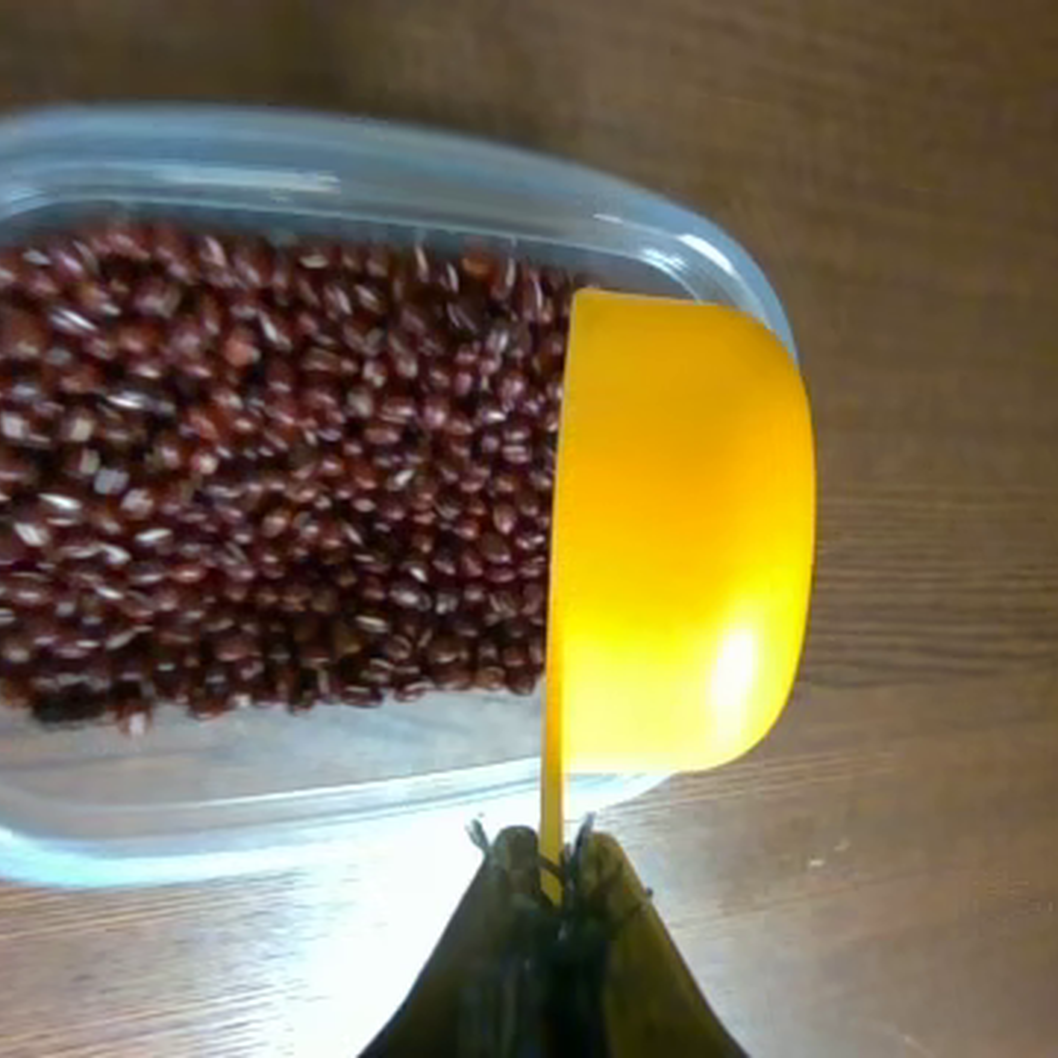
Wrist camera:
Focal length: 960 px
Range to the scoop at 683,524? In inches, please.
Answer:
About 4.0 inches from the camera.
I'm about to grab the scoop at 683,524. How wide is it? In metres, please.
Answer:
About 0.028 metres across.
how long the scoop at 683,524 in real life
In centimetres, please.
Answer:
Best guess, 5.5 centimetres.
